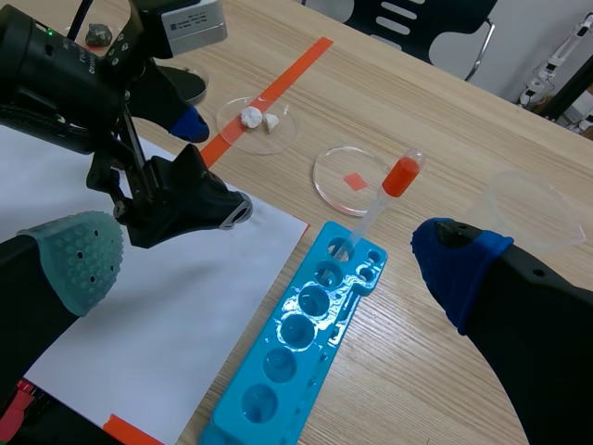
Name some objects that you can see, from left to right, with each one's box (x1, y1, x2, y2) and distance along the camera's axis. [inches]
white paper sheet: [0, 126, 306, 444], 10.2 in
clear petri dish: [50, 0, 131, 57], 17.8 in
gray rock: [85, 23, 113, 47], 16.3 in
clear petri dish: [159, 60, 209, 106], 16.5 in
blue test tube rack: [198, 222, 387, 445], 7.9 in
clear petri dish: [216, 97, 298, 155], 15.7 in
white rock: [241, 107, 263, 129], 15.6 in
white rock: [264, 114, 279, 134], 15.8 in
clear petri dish: [312, 146, 390, 217], 15.5 in
plastic pipette: [333, 149, 425, 261], 7.4 in
red square piece: [344, 172, 367, 191], 15.5 in
black chair: [345, 0, 497, 81], 43.2 in
clear plastic cup: [461, 171, 586, 255], 15.5 in

